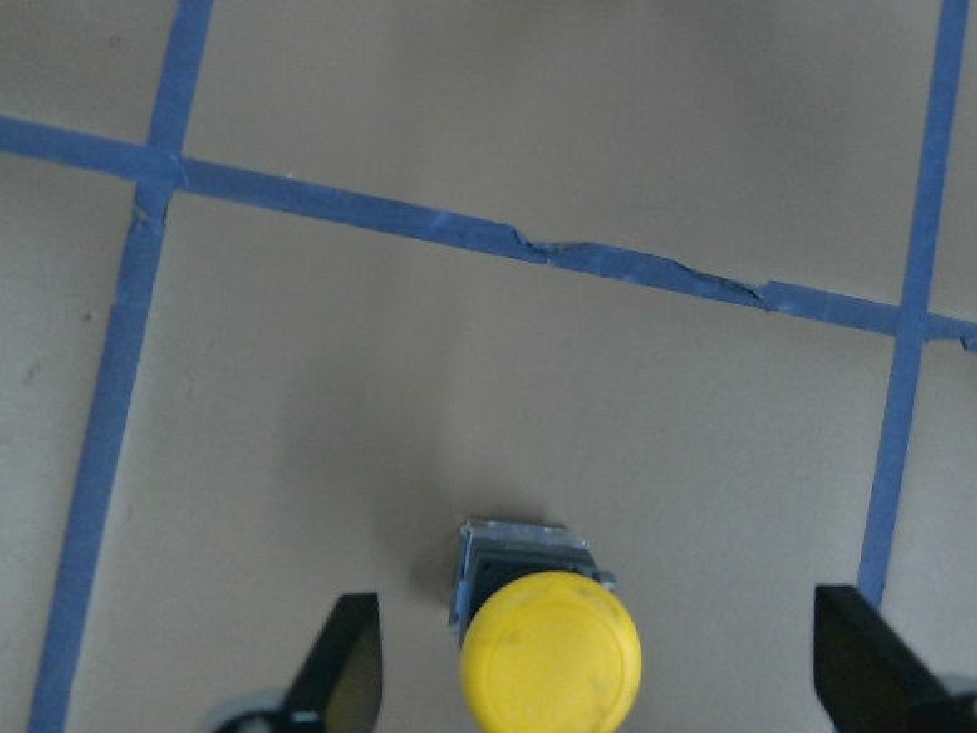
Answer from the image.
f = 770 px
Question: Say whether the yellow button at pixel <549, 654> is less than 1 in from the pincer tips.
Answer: yes

